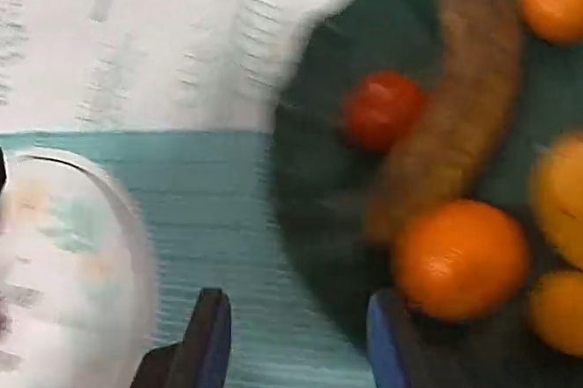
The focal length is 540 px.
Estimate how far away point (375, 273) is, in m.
0.202
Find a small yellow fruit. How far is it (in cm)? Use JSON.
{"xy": [580, 314], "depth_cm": 16.4}
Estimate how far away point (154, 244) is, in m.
0.248
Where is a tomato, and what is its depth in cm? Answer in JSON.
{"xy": [381, 109], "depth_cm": 22.2}
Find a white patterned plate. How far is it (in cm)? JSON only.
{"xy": [65, 266], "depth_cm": 25.3}
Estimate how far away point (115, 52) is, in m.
0.317
